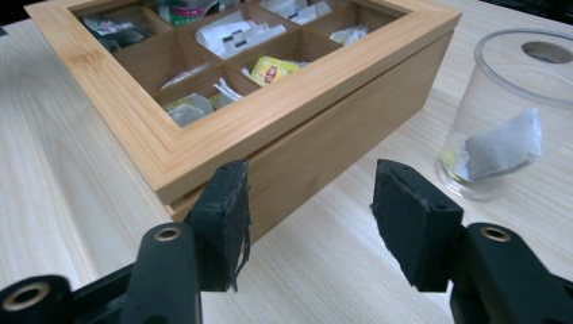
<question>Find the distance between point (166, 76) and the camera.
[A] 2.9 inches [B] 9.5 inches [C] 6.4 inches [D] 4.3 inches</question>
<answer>[B] 9.5 inches</answer>
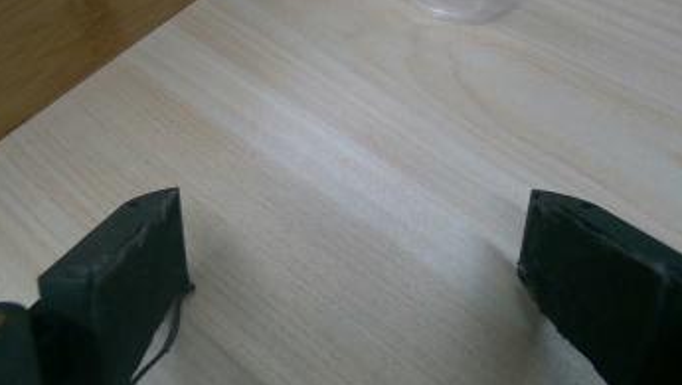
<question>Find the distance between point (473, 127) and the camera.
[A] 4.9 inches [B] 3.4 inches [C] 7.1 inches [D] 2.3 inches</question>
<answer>[A] 4.9 inches</answer>
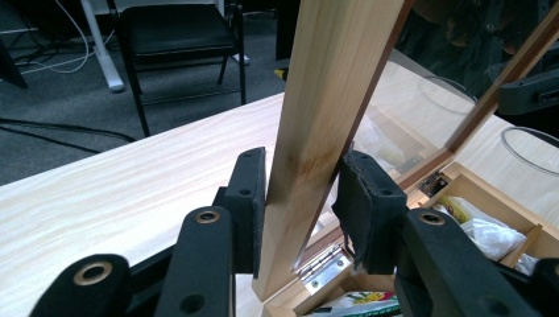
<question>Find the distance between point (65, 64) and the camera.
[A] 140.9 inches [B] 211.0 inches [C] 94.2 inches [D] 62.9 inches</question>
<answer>[D] 62.9 inches</answer>
